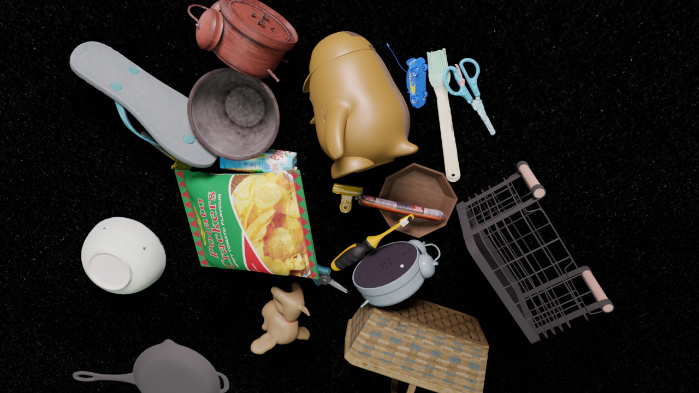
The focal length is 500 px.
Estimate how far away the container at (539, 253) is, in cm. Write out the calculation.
Edges: (520, 161), (609, 313)
Physical size across the view ~ 27.7 cm
Size in the image = sqrt((609 - 520)**2 + (313 - 161)**2) = 176 px
Distance = focal length * physical size / size in the image = 500 * 27.7 / 176 = 78.7 cm
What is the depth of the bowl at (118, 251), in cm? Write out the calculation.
Edges: (81, 255), (165, 255)
Physical size across the view ~ 15.8 cm
Size in the image = 165 - 81 = 84 px
Distance = focal length * physical size / size in the image = 500 * 15.8 / 84 = 94.0 cm
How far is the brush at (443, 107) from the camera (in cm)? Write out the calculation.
Edges: (435, 51), (451, 182)
Physical size across the view ~ 21.0 cm
Size in the image = sqrt((451 - 435)**2 + (182 - 51)**2) = 132 px
Distance = focal length * physical size / size in the image = 500 * 21.0 / 132 = 79.5 cm
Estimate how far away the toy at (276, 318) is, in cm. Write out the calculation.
Edges: (272, 287), (271, 348)
Physical size across the view ~ 11.5 cm
Size in the image = sqrt((272 - 271)**2 + (348 - 287)**2) = 61 px
Distance = focal length * physical size / size in the image = 500 * 11.5 / 61 = 94.3 cm
